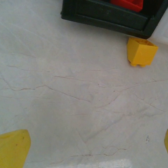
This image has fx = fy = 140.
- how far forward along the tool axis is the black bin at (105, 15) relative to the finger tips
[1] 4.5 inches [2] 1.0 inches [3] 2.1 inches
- [1]
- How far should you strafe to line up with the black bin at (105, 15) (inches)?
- right 0.4 inches
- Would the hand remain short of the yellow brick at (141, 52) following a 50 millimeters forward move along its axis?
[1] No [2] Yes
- [2]
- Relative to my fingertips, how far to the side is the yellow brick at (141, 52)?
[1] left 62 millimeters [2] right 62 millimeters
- [2]
